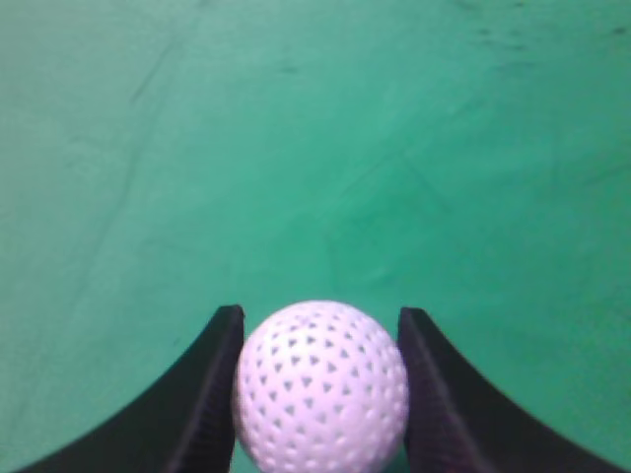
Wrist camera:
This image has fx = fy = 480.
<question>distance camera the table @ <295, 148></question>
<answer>roughly 0.184 m</answer>
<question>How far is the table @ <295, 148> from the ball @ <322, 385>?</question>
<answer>roughly 0.110 m</answer>
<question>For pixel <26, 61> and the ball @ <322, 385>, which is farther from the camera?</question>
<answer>pixel <26, 61></answer>
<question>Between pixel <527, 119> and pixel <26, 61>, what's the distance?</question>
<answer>roughly 0.192 m</answer>
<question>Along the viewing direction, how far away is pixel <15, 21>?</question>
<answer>roughly 0.190 m</answer>
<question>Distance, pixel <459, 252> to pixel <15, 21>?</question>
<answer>roughly 0.192 m</answer>
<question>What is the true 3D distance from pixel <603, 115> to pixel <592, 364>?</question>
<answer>roughly 0.091 m</answer>
